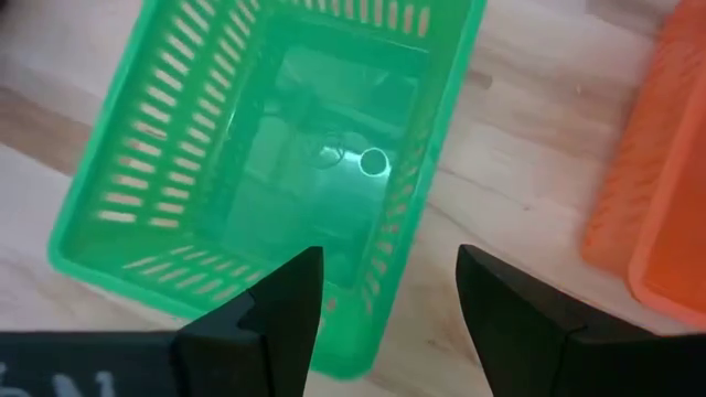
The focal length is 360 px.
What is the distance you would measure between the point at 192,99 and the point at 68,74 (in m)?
0.099

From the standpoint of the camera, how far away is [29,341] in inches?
1.39

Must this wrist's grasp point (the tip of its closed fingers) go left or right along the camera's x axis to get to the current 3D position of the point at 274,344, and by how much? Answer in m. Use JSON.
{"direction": "left", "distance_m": 0.024}

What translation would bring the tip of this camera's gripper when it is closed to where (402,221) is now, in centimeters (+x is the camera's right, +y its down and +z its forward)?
(0.7, -1.1, 1.7)

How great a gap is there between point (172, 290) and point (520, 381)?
0.364 feet

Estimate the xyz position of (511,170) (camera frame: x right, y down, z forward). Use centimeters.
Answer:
(8.0, -1.5, 17.8)

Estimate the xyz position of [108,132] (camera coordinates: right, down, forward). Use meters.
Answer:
(-0.090, -0.025, 0.132)

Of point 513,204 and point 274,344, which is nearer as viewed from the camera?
point 274,344

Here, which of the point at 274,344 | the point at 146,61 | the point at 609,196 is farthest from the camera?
the point at 609,196

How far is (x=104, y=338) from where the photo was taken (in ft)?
0.119

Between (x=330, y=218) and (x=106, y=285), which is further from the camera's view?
(x=330, y=218)

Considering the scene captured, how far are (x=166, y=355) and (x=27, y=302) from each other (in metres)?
0.216

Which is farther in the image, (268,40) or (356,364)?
(268,40)

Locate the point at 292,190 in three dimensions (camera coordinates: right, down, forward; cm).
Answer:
(-3.0, -0.5, 18.4)

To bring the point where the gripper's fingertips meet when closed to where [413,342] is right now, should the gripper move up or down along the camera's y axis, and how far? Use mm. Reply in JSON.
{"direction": "down", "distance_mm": 49}

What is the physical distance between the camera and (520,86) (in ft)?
0.607

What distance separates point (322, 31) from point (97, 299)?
0.609ft

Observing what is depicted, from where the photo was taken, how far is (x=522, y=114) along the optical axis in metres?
0.183

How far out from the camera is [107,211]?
5.46 inches

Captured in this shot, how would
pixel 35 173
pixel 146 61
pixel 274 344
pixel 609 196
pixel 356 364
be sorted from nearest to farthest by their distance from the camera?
1. pixel 274 344
2. pixel 356 364
3. pixel 146 61
4. pixel 609 196
5. pixel 35 173

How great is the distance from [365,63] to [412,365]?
0.155 metres

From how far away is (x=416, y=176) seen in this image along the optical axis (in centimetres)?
12.8

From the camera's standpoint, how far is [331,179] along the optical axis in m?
0.184

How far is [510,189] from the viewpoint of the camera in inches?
6.97

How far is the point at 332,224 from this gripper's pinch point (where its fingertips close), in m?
0.074

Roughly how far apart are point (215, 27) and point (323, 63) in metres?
0.056

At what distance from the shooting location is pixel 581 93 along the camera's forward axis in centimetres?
18.2
